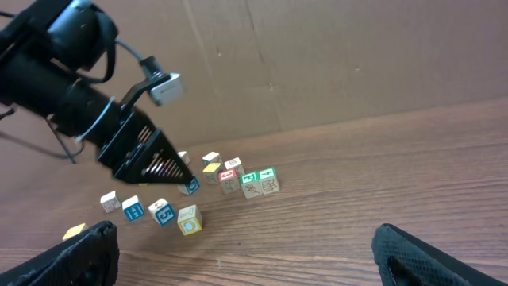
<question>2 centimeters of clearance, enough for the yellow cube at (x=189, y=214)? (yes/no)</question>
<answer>no</answer>
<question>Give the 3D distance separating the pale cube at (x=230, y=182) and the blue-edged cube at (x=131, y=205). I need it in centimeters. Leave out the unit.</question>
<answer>19.3</answer>
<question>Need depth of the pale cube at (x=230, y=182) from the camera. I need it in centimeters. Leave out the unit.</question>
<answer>46.5</answer>
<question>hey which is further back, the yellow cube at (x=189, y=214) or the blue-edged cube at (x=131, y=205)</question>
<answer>blue-edged cube</answer>
